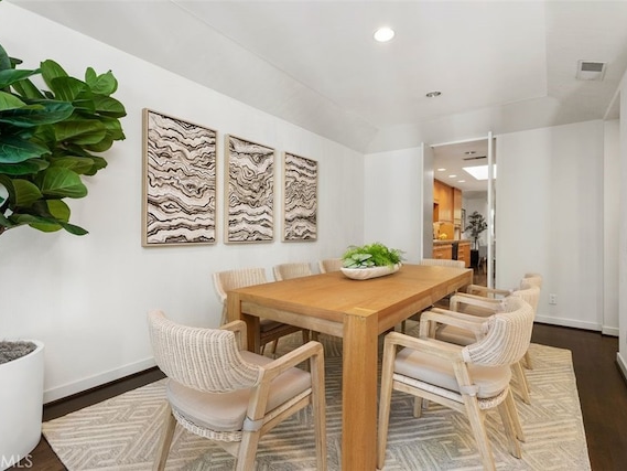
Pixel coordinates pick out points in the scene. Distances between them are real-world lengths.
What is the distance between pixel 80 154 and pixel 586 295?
510 centimetres

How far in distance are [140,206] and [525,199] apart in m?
4.42

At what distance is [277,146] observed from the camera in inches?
148

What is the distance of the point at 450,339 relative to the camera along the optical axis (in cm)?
204

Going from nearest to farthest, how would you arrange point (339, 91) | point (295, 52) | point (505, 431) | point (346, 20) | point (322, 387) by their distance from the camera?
1. point (322, 387)
2. point (505, 431)
3. point (346, 20)
4. point (295, 52)
5. point (339, 91)

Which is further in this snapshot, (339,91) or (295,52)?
(339,91)

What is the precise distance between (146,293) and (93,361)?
56 cm

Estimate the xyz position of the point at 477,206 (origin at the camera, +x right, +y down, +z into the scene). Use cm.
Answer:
(611, -107, 1185)

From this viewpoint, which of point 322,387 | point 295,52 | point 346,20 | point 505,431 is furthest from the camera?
point 295,52

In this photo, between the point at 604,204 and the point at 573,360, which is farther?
the point at 604,204

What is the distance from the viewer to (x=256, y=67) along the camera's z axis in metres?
2.95

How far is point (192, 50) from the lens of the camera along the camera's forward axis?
2593mm

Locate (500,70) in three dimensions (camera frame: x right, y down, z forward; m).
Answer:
(1.74, -1.53, 2.95)

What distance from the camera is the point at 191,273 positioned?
9.56ft

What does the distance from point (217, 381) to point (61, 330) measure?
5.64 feet

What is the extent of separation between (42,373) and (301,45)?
280 centimetres

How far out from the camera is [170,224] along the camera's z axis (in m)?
2.71

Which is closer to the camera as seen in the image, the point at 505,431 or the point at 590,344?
the point at 505,431

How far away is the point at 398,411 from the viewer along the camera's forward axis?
79.7 inches

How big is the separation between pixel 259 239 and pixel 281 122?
142 cm

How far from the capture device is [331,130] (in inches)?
172

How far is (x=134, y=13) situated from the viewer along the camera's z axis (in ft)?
7.25

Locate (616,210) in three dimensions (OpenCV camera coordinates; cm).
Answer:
(333, -28, 347)
